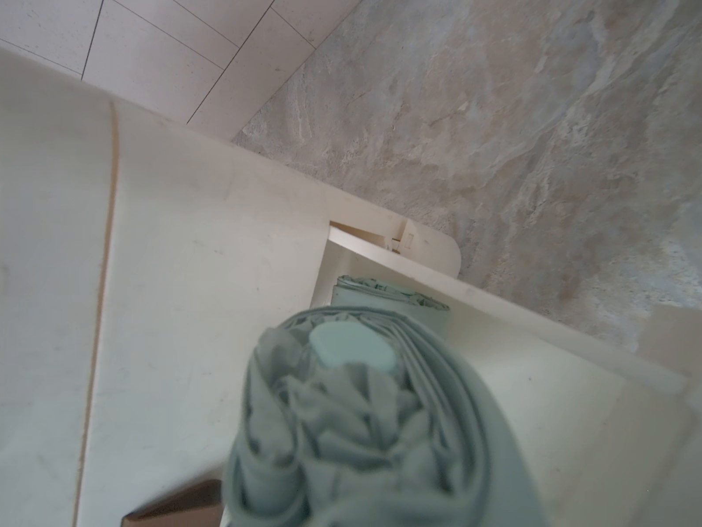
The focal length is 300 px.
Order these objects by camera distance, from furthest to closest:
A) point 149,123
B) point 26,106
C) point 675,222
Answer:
point 675,222
point 149,123
point 26,106

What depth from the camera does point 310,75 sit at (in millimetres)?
377

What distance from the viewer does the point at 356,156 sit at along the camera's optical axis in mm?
326

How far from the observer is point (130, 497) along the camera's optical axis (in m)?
0.099

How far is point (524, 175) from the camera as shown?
0.221m

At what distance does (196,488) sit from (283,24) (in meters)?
0.399

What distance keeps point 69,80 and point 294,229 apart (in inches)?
2.80

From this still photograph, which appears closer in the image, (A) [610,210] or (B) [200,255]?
(B) [200,255]

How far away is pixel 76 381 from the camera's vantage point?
0.256 feet

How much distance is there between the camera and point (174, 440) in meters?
0.105

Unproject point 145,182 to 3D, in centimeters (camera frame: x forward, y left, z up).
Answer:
(7.8, 5.5, 2.0)

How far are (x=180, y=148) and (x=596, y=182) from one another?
0.769 ft

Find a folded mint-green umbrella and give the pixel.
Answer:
(357,410)

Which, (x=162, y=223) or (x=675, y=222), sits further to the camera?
(x=675, y=222)

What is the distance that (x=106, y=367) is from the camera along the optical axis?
83 mm

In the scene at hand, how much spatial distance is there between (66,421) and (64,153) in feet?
0.222

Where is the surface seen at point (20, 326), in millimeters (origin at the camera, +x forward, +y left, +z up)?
(67, 78, -14)

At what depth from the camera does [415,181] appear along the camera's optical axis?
279 millimetres
